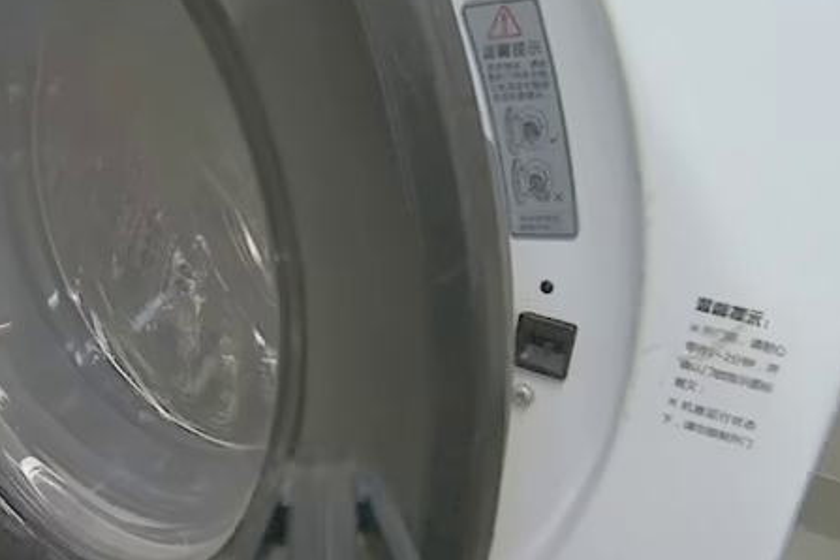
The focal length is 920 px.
**In which direction, left or right, would the printed notice need to slide to be horizontally centred in this wrist-camera image?
(a) left (b) right**
a

**the move from the white washing machine at (357, 10) to the printed notice at (724, 367) in camera left/right, up/down, forward/back?
(a) right: 13.6 cm, down: 8.6 cm, forward: 9.0 cm (b) left: 13.6 cm, up: 8.6 cm, forward: 9.0 cm (c) left: 13.6 cm, down: 8.6 cm, forward: 9.0 cm (d) right: 13.6 cm, up: 8.6 cm, forward: 9.0 cm**
a

